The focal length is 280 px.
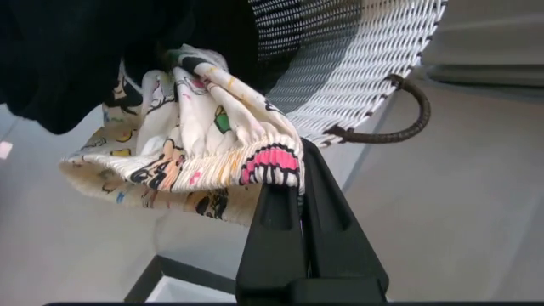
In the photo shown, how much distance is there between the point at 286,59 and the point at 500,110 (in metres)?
0.70

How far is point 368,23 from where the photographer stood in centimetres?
50.4

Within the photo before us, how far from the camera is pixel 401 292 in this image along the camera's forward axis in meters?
0.86

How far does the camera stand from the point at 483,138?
0.84m

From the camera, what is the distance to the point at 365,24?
1.673ft

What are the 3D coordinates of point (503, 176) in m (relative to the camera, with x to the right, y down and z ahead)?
(0.678, 0.069, 0.782)

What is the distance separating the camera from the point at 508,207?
75.1cm

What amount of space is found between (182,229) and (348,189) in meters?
0.67

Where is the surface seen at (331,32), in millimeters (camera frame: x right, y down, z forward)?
(128, -250, 569)

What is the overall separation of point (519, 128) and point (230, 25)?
2.842ft

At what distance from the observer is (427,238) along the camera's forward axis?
864mm

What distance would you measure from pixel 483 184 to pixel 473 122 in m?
0.20

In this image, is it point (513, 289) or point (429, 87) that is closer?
point (513, 289)

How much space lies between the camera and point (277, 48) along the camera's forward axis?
64.9cm

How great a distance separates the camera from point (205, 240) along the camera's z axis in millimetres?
785

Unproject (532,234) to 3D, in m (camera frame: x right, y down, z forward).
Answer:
(0.686, 0.214, 0.703)

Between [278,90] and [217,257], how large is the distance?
53.4 centimetres

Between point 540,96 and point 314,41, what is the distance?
70.4cm

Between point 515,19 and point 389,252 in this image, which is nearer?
point 515,19

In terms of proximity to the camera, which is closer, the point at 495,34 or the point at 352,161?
the point at 495,34

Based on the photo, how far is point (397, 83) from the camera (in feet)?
1.23
